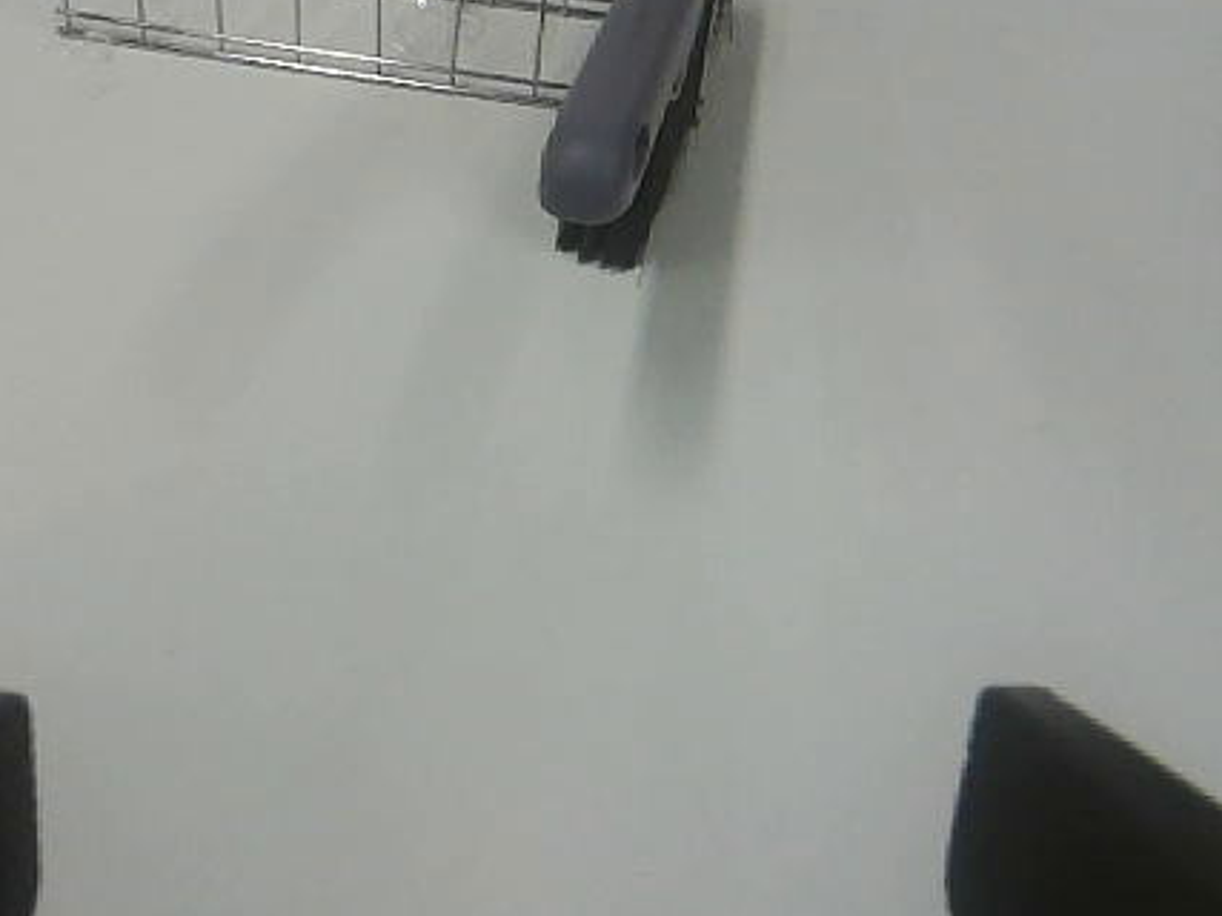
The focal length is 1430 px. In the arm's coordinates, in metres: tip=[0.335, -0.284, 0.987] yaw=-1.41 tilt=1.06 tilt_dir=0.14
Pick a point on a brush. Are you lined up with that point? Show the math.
Brush: pixel (639, 52)
Going straight down, the gripper lands: below the picture
Offset right in the picture ≈ 0.061 m
Offset up in the picture ≈ 0.334 m
Picture right, in the arm's axes = (cos(yaw), sin(yaw)) = (cos(-1.41), sin(-1.41)) = (0.160, -0.987)
Picture up, in the arm's axes = (-sin(yaw), cos(yaw)) = (0.987, 0.160)
Move = offset right · picture right + offset up · picture up = 0.061 · (0.160, -0.987) + 0.334 · (0.987, 0.160) = (0.339, -0.007) m
Target = tip + move = (0.335, -0.284) + (0.339, -0.007) = (0.674, -0.291) m
Distance to move = √(0.339² + (-0.007)²) = 0.339 m
Lined up (within 0.02 m)? 0.339 ≥ 0.02, so no
